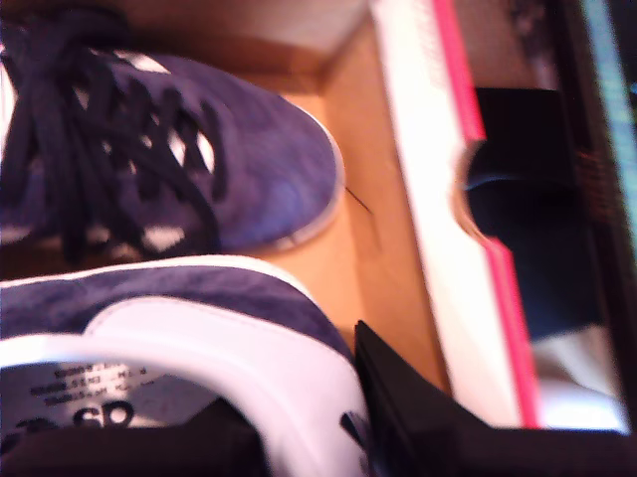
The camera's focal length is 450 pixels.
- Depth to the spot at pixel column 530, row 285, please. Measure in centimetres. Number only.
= 32.2
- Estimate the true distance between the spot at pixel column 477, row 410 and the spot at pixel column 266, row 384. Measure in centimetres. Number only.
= 14.6
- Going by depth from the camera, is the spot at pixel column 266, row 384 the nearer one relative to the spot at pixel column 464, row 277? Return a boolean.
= True
